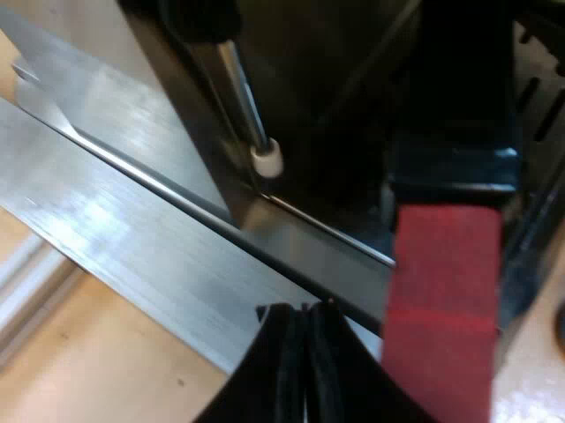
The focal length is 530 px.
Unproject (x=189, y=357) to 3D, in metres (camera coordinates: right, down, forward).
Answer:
(-0.054, 0.071, 0.290)

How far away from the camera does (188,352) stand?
0.956 ft

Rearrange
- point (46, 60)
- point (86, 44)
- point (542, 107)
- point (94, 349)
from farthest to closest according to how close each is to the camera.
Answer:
point (94, 349) > point (542, 107) > point (46, 60) > point (86, 44)

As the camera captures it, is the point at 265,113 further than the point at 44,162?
No

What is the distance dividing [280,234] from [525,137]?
127 mm

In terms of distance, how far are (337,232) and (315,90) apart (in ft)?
0.229

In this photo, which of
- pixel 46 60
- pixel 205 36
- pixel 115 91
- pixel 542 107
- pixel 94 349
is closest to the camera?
pixel 205 36

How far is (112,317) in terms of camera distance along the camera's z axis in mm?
306

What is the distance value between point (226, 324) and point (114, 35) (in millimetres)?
130

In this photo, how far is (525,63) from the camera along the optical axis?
27.8 centimetres

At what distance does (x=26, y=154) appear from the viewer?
0.996 feet

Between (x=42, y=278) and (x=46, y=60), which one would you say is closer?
(x=46, y=60)

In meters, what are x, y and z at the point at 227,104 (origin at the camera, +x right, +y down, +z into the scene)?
(-0.024, -0.046, 0.204)

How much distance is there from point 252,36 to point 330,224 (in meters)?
0.095

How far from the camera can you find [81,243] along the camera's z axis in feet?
0.891

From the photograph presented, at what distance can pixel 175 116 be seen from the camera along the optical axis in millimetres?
194

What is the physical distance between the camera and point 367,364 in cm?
8.8

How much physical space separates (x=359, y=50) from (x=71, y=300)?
0.211 m

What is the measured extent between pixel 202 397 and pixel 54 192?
13.4 cm

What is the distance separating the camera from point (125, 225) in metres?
0.273

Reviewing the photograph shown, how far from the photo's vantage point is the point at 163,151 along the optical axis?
9.41 inches

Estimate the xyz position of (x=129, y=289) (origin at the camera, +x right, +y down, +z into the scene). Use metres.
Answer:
(-0.076, 0.031, 0.256)

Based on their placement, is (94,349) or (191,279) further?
(94,349)
